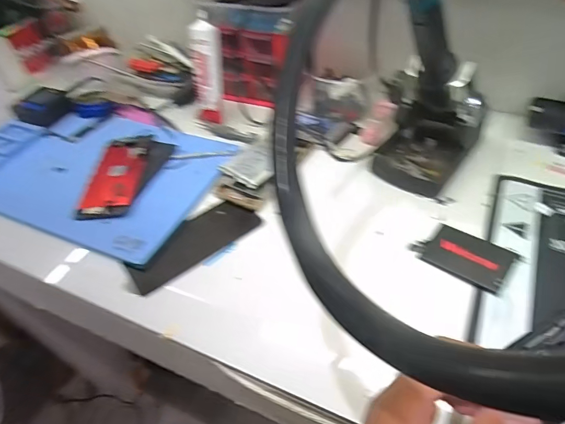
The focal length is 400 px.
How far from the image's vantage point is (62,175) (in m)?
0.571

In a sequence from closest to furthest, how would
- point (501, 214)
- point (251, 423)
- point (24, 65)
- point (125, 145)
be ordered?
point (501, 214) → point (125, 145) → point (24, 65) → point (251, 423)

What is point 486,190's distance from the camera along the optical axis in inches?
18.70

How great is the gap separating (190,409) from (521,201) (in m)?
0.972

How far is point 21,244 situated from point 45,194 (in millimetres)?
560

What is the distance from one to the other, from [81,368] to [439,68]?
1.138 m

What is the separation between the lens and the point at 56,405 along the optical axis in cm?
113.9

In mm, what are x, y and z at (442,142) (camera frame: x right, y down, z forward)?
(196, -85, 483)

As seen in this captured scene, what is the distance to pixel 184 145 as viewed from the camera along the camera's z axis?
1.909ft

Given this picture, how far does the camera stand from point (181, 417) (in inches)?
42.08

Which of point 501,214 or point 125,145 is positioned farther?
point 125,145

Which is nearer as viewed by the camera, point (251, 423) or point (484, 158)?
point (484, 158)

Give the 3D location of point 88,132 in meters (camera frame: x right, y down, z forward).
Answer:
(-0.303, -0.124, 0.643)

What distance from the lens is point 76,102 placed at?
0.681 meters

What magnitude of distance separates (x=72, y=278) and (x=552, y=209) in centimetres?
115.2

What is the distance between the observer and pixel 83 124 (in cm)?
65.0

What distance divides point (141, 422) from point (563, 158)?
113.9 cm

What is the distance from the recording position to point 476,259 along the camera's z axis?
0.407 m

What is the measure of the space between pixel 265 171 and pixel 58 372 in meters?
0.996

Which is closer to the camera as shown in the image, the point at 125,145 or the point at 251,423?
the point at 125,145

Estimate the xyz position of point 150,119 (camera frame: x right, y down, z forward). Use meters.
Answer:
(-0.209, -0.147, 0.651)

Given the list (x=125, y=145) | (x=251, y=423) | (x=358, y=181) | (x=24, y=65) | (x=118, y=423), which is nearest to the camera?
(x=358, y=181)

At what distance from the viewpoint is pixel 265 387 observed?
1.144ft
